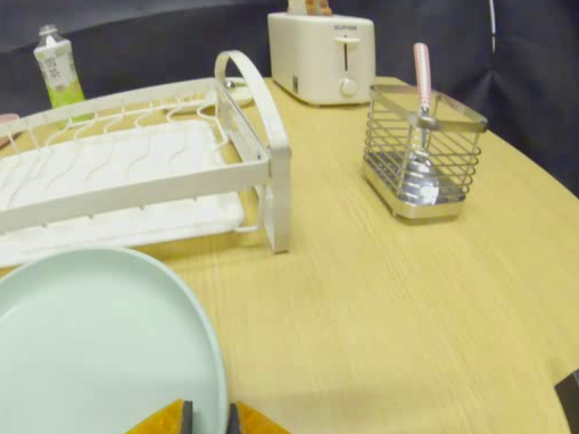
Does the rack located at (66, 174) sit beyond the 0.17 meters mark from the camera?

yes

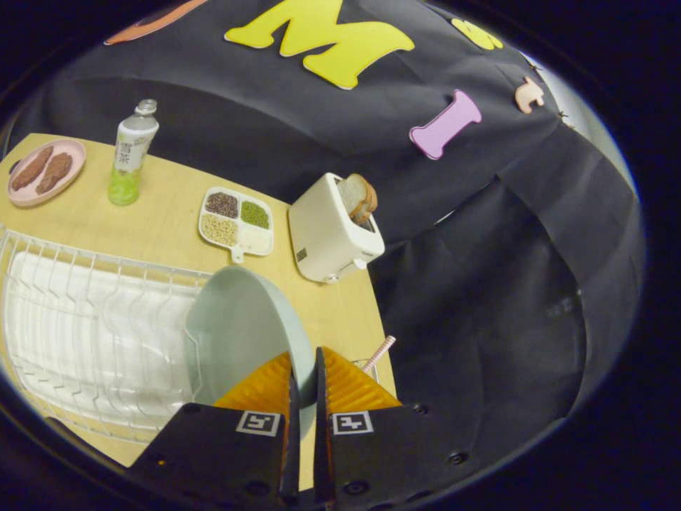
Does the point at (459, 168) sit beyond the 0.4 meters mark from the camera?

yes

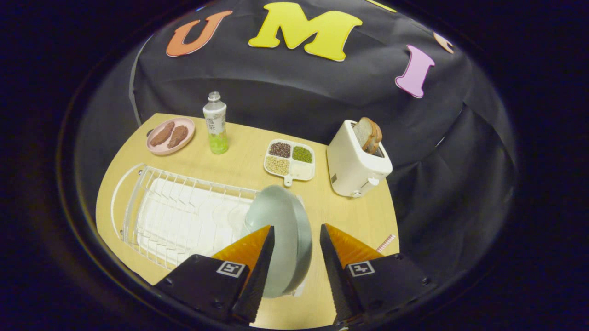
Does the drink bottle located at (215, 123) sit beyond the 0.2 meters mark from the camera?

yes

